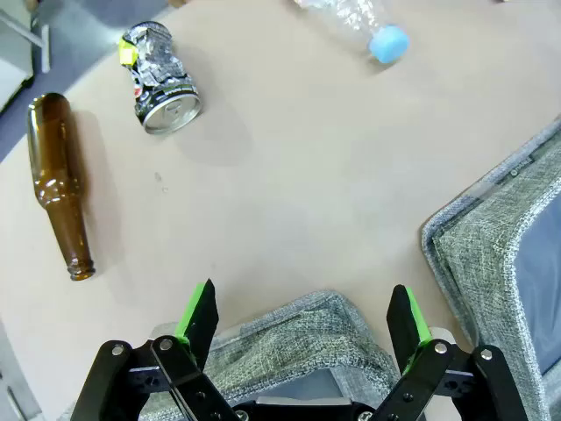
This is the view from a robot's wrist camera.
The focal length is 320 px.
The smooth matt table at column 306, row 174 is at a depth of 244 mm.
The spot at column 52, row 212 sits 239 mm from the camera.
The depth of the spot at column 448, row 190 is 226 mm.
